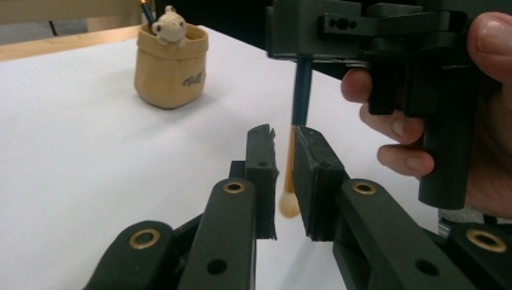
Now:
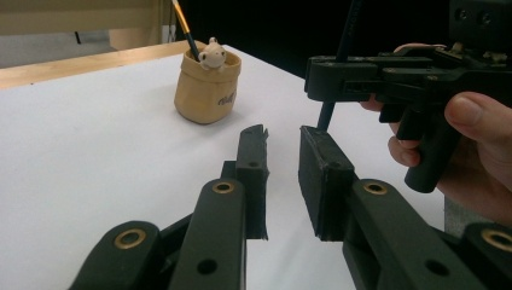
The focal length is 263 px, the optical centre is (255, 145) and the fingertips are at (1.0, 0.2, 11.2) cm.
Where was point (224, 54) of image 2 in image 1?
[183, 25]
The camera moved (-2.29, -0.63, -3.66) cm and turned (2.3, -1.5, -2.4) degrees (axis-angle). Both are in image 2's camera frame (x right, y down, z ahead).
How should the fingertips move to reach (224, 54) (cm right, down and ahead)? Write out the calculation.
In image 1: (183, 25)
Lens distortion: small
Corrected for the turn = (183, 25) rotated by (-2.3, 1.5, 2.4) degrees = (196, 36)
Disparity in x = 196 - 224 = -28 px
Pixels from centre = 196 - 255 = -59 px
Depth = (focal length · move right - pixels from centre · move ahead) / disparity = (263 · (-2.29) - (-59) · (-3.66)) / (-28) = (-602.27 - 215.94) / (-28) = -818.21 / (-28) = 29.2 cm
Right of the camera ≈ -3.6 cm
Down from the camera ≈ -10.0 cm
Offset = (right, down, depth) - fingertips = (-3.6, -10.0, 29.2) - (1.0, 0.2, 11.2) = (-4.6, -10.2, 18.0) cm
If I closed now, would that point be between the fingertips? no
